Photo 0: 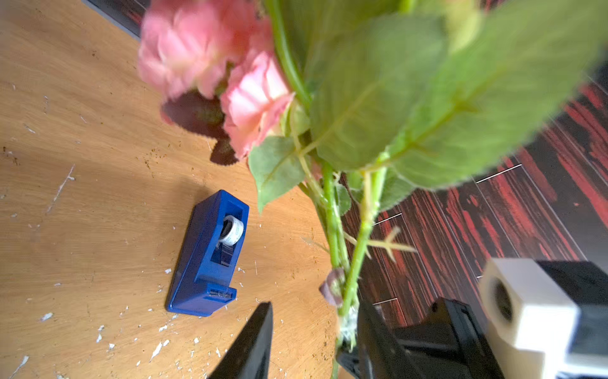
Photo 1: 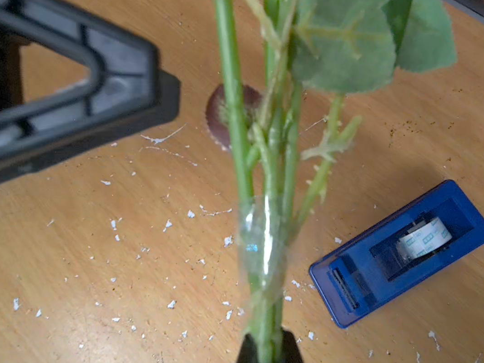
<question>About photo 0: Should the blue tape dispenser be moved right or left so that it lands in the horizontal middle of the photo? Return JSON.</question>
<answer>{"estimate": "right"}</answer>
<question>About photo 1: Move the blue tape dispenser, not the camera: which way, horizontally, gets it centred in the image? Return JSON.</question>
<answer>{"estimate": "left"}</answer>
